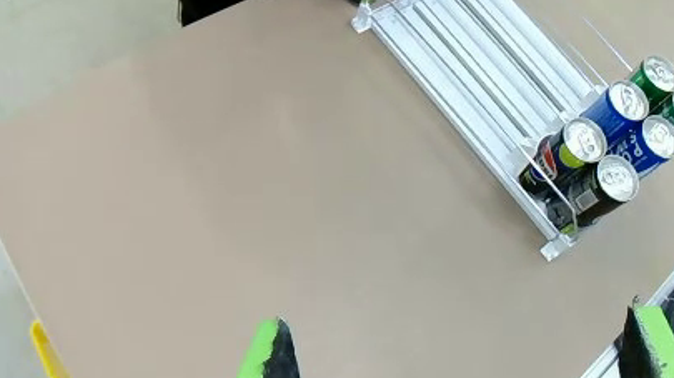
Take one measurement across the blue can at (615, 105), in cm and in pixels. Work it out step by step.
Actual size ≈ 4.9 cm
Opposite edges: (604, 93), (634, 126)
Size in the image = sqrt((634 - 604)^2 + (126 - 93)^2) = 45 px
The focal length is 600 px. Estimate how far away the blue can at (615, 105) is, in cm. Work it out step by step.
Depth = focal length * actual size / size in the image = 600 * 4.9 / 45 = 65.3 cm
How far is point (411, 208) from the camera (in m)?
0.657
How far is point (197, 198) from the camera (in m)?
0.588
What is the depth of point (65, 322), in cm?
49.4
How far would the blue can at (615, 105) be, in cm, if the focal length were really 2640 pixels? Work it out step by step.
Depth = focal length * actual size / size in the image = 2640 * 4.9 / 45 = 287.5 cm
